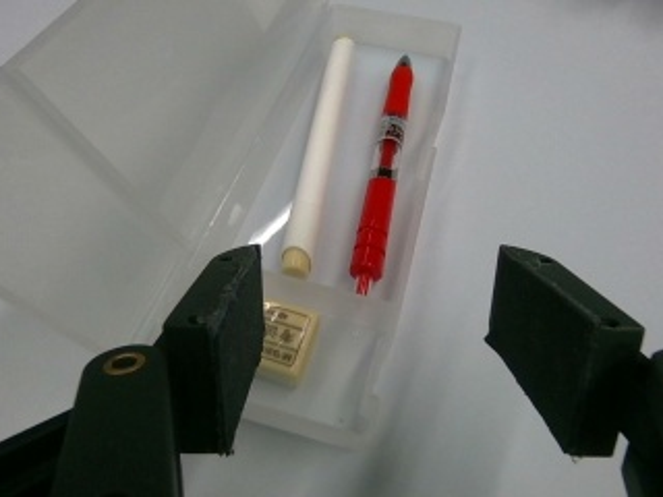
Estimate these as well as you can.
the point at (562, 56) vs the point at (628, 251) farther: the point at (562, 56)
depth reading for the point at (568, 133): 9 inches
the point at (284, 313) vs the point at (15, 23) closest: the point at (284, 313)
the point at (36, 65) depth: 4 inches
